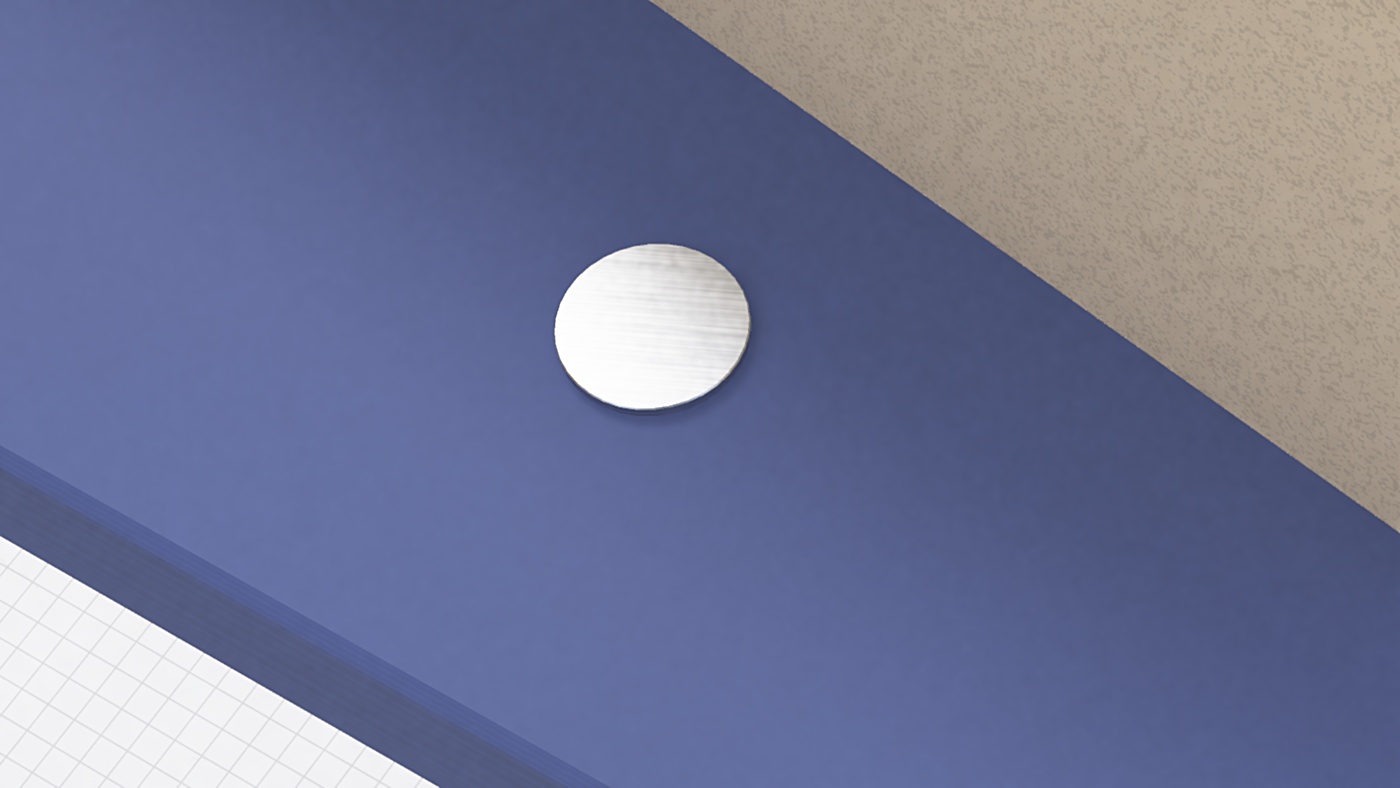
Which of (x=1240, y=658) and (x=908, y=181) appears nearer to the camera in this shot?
(x=1240, y=658)

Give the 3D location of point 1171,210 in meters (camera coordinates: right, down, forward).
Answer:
(0.057, -0.022, 0.451)

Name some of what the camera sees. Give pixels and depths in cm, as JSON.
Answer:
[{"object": "coin", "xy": [652, 329], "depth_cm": 48.9}]

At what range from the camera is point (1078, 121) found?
453 millimetres

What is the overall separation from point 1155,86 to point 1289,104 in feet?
0.076

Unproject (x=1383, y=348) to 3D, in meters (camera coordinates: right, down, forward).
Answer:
(0.080, -0.005, 0.436)

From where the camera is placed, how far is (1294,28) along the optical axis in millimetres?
402

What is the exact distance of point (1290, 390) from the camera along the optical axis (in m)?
0.460

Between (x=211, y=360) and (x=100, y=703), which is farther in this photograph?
(x=100, y=703)

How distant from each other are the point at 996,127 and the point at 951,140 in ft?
0.042

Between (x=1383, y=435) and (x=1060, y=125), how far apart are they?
2.13 inches

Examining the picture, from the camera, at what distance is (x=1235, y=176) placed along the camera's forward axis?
43.4 cm

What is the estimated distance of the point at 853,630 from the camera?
0.465 metres

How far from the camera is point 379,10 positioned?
524 millimetres

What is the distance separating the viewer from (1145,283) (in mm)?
469

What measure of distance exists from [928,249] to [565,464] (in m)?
0.057

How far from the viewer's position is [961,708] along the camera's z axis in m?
0.458

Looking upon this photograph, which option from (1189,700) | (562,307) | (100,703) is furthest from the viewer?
(100,703)
